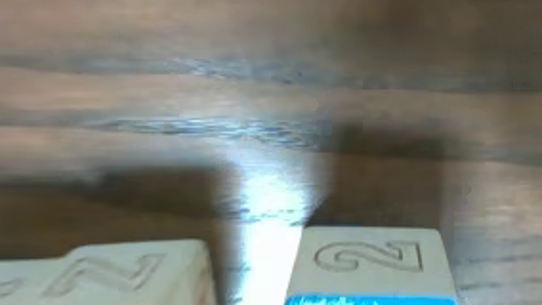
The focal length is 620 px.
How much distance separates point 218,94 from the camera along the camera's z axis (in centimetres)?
12.7

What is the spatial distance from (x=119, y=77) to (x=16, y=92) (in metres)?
0.022

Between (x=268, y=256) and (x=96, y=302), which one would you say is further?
(x=268, y=256)

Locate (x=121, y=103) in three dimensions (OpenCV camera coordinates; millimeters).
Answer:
(-29, -9, 131)

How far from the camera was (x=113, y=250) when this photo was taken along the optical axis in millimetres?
135

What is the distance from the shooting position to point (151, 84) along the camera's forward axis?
12.9cm

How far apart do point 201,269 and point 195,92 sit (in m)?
0.036

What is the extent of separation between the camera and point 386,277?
10.6 centimetres

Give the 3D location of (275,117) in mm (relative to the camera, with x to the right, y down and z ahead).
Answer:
(1, -7, 126)

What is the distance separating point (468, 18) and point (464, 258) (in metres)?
0.050

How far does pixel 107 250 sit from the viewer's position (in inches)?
5.32

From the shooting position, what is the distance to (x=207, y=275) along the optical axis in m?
0.134

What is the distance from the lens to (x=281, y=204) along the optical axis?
0.131 m

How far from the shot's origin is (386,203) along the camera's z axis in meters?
0.127

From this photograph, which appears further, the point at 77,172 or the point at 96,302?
the point at 77,172

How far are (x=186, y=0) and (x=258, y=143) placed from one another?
0.099 feet

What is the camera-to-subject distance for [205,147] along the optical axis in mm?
130

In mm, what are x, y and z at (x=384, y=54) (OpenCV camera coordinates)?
(22, -19, 120)

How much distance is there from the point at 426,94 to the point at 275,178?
0.035 meters

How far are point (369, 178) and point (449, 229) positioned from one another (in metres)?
0.021
